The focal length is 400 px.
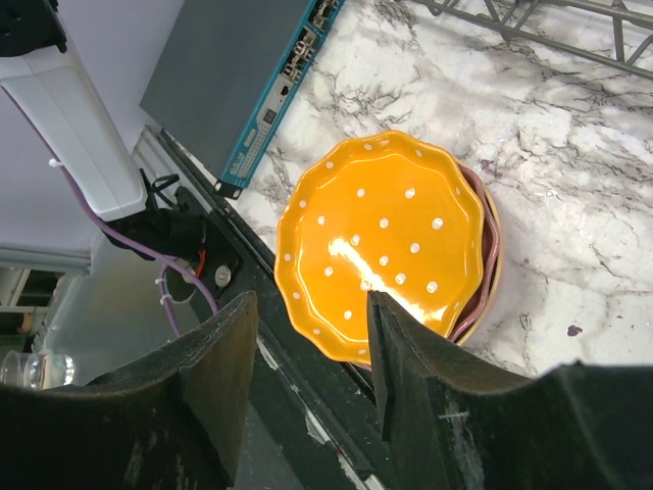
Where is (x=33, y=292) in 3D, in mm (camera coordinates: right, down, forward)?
(-1723, 259, 2295)

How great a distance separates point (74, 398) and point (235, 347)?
0.069 metres

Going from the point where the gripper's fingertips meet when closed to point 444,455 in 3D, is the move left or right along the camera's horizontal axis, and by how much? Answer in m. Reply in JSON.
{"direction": "right", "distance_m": 0.023}

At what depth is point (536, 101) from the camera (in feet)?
1.079

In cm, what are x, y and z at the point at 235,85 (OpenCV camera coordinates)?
(-12.1, -20.9, 51.2)

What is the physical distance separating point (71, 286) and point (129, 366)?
887mm

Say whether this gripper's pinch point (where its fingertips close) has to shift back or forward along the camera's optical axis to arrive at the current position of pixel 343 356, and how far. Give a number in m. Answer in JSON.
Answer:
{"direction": "forward", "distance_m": 0.183}

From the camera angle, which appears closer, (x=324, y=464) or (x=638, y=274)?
(x=638, y=274)

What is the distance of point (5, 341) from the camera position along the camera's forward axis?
7.789 feet

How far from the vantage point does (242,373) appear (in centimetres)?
12.1

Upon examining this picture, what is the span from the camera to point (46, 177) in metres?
0.674

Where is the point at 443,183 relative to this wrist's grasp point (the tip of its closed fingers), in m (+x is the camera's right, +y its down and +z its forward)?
(0.096, -0.071, 0.166)

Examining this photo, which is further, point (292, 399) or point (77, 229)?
point (77, 229)

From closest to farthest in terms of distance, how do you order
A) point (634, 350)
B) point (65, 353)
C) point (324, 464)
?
1. point (634, 350)
2. point (324, 464)
3. point (65, 353)

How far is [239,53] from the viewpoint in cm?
51.8

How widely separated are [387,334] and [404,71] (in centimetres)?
37.1

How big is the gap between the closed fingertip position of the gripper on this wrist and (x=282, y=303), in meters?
0.326

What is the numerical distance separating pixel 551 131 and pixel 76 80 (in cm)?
38.5

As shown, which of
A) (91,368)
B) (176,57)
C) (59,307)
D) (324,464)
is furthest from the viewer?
(59,307)

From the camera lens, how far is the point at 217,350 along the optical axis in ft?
0.319

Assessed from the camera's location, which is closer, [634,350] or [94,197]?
[634,350]

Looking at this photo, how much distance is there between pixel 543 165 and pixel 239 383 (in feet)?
0.993

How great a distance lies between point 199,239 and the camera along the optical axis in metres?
0.549

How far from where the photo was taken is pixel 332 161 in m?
0.369

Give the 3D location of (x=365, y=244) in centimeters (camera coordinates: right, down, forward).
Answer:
(3.1, -0.3, 34.9)

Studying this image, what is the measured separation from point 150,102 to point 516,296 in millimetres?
610

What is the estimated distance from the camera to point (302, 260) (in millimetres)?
385
